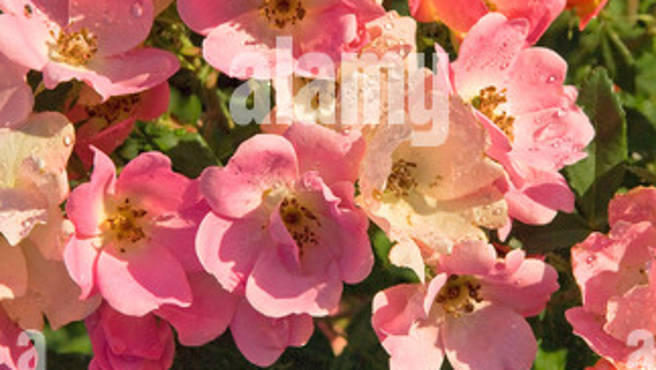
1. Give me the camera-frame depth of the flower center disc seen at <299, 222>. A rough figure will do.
59 centimeters
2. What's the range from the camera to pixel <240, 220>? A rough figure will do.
58 centimeters
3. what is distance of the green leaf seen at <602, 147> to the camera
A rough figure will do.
66 centimeters
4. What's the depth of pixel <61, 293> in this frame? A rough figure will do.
59 centimeters
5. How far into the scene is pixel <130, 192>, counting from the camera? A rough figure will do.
59 centimeters
